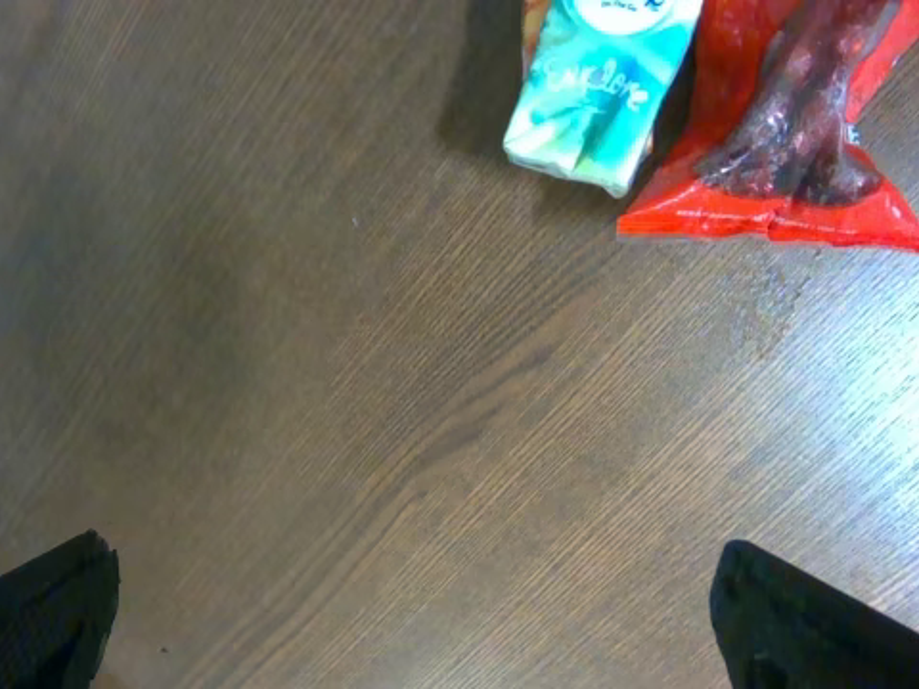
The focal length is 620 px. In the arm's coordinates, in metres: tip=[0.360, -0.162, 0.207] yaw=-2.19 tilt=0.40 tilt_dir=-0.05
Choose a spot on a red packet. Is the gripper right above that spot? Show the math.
Red packet: pixel (791, 142)
Going straight down, the gripper lands at: (511, 374)
Gap right in the image ≈ 0.102 m
Gap up in the image ≈ 0.095 m
Image right, in the arm's axes = (cos(yaw), sin(yaw)) = (cos(-2.19), sin(-2.19)) = (-0.580, -0.814)
Image up, in the arm's axes = (-sin(yaw), cos(yaw)) = (0.814, -0.580)
Move = gap right · image right + gap up · image up = 0.102 · (-0.580, -0.814) + 0.095 · (0.814, -0.580) = (0.018, -0.138) m
Target = tip + move = (0.360, -0.162) + (0.018, -0.138) = (0.378, -0.300) m
Length of the move = √(0.018² + (-0.138)²) = 0.139 m
Lined up (within 0.02 m)? 0.139 ≥ 0.02, so no
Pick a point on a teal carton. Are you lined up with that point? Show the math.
Teal carton: pixel (598, 87)
Going straight down, the gripper lands at: (511, 374)
Gap right in the image ≈ 0.035 m
Gap up in the image ≈ 0.118 m
Image right, in the arm's axes = (cos(yaw), sin(yaw)) = (cos(-2.19), sin(-2.19)) = (-0.580, -0.814)
Image up, in the arm's axes = (-sin(yaw), cos(yaw)) = (0.814, -0.580)
Move = gap right · image right + gap up · image up = 0.035 · (-0.580, -0.814) + 0.118 · (0.814, -0.580) = (0.076, -0.097) m
Target = tip + move = (0.360, -0.162) + (0.076, -0.097) = (0.436, -0.259) m
Length of the move = √(0.076² + (-0.097)²) = 0.123 m
Lined up (within 0.02 m)? 0.123 ≥ 0.02, so no
